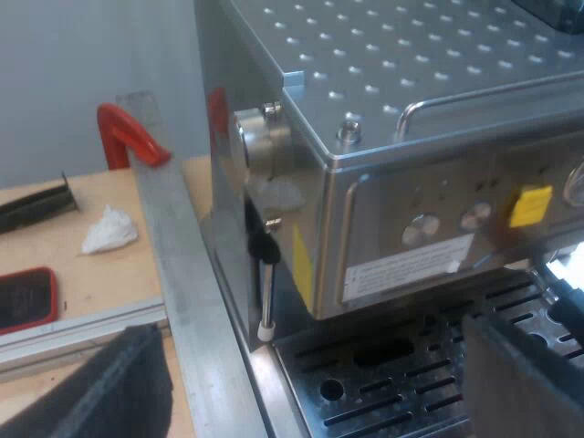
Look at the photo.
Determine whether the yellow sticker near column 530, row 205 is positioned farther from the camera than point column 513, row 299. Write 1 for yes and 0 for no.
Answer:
0
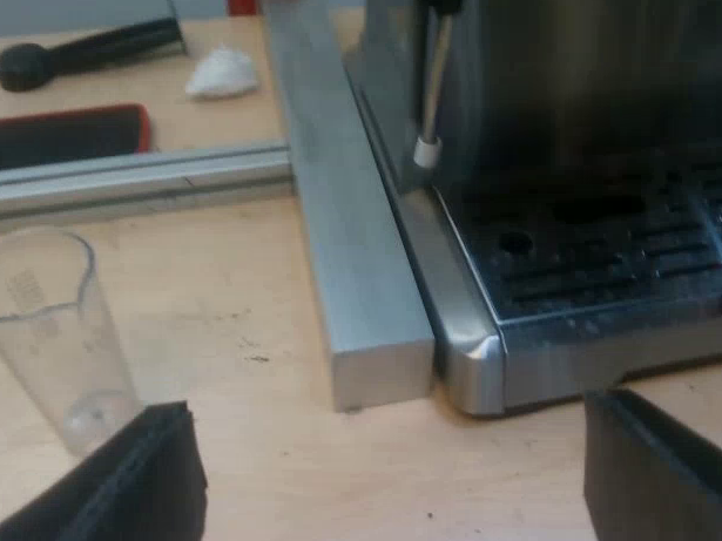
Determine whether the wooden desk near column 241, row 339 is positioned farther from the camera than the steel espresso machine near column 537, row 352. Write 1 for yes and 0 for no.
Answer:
1
